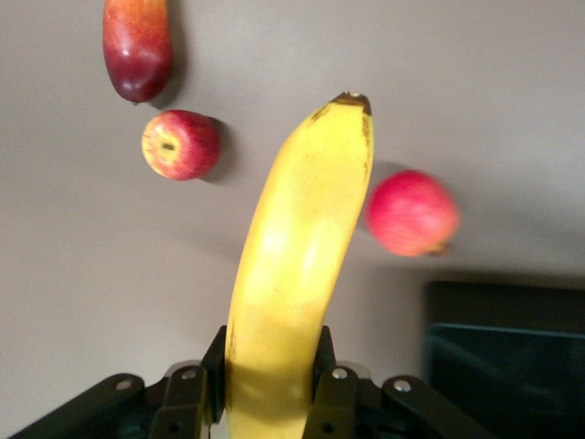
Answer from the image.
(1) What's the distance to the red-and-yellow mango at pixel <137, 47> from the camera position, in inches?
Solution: Roughly 13.1 in.
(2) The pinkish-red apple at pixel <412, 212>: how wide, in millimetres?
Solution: Approximately 79 mm.
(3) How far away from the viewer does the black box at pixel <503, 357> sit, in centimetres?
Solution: The camera is 37.3 cm from the black box at pixel <503, 357>.
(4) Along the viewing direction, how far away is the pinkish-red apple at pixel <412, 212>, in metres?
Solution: Approximately 0.290 m.
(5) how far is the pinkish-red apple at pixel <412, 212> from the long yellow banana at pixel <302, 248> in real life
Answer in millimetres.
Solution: About 201 mm apart.
